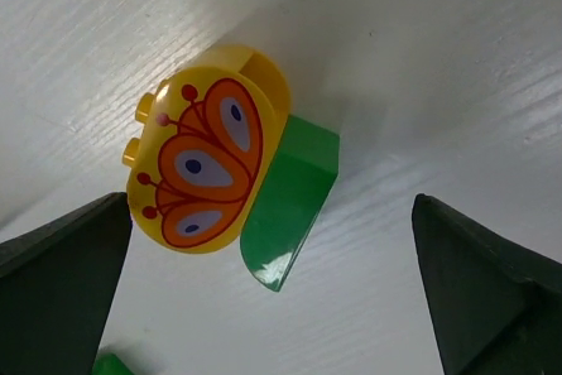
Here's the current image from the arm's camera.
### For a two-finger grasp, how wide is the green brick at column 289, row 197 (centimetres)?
Roughly 1.8 centimetres.

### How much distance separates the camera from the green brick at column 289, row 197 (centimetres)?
Close to 14.6 centimetres.

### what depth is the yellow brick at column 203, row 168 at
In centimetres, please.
About 14.5 centimetres from the camera.

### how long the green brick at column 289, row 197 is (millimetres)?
Somewhere around 54 millimetres.

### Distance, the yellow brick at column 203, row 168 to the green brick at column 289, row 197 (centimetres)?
Roughly 2.7 centimetres.

